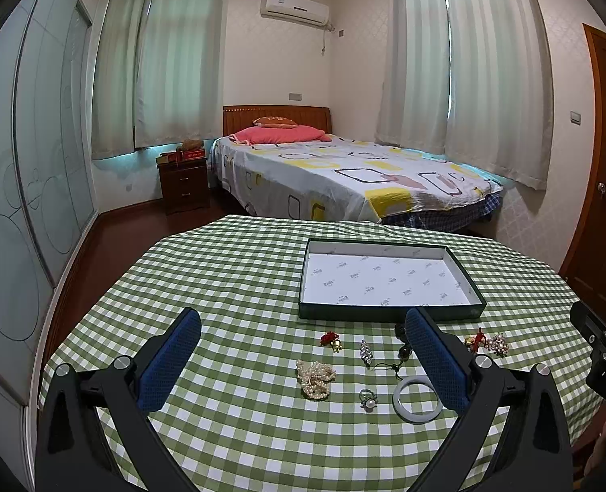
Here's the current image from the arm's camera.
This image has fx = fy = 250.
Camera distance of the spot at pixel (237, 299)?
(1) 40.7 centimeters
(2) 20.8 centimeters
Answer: (1)
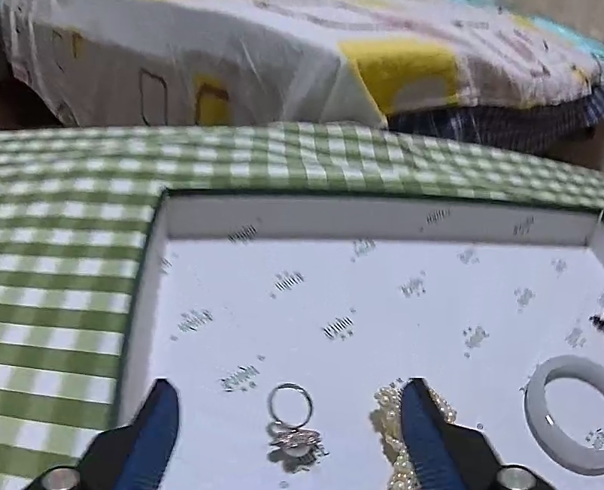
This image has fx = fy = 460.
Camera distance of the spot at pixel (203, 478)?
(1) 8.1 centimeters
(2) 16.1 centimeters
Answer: (2)
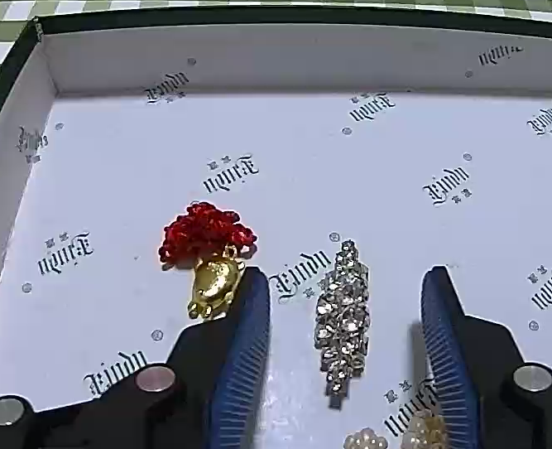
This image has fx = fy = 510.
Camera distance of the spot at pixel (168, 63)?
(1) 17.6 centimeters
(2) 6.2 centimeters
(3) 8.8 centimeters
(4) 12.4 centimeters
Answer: (1)
